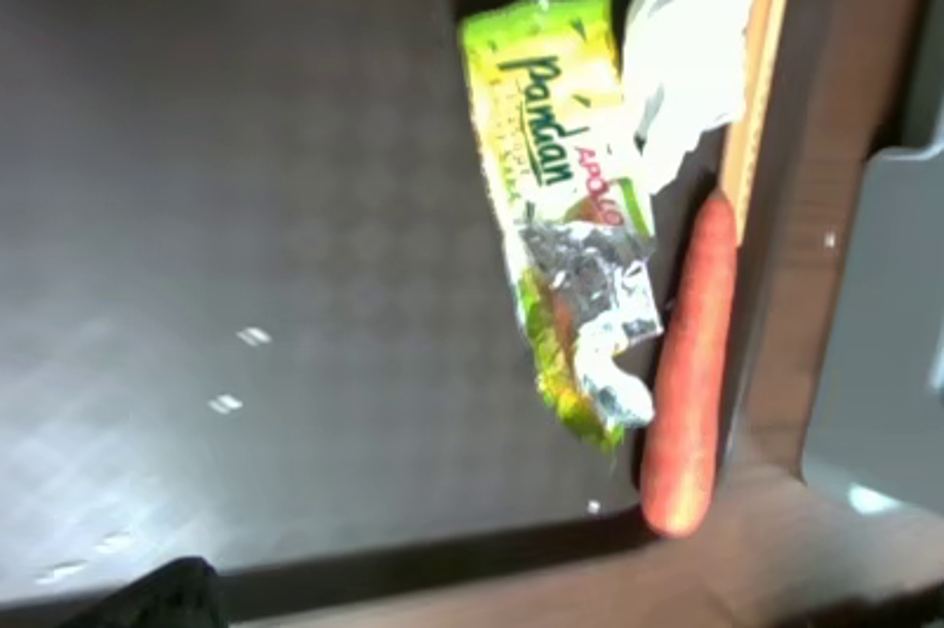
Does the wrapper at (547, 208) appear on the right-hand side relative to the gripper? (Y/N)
N

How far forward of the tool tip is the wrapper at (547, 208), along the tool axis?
About 16.9 cm along the axis.

